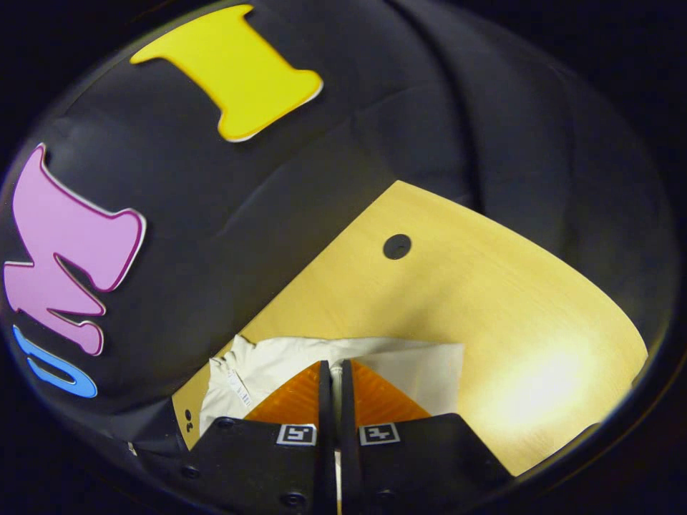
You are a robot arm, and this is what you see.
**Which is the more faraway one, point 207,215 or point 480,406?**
Point 207,215.

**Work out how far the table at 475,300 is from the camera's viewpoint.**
Approx. 28.7 centimetres.

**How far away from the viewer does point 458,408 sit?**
Approx. 20.6 centimetres.

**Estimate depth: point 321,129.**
Approx. 30.8 centimetres.

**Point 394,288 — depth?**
Approx. 37.2 centimetres.

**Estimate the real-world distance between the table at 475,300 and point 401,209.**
Approx. 26.1 centimetres.

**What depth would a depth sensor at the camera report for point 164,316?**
Approx. 31.7 centimetres.

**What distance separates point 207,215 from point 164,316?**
Approx. 24.3 centimetres.

